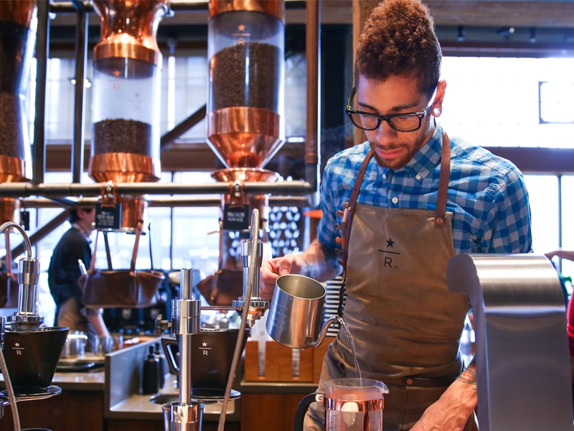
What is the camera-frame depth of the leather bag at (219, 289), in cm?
191.2
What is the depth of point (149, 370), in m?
2.936
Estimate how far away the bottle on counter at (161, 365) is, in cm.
299.6
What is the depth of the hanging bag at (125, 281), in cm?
200.6
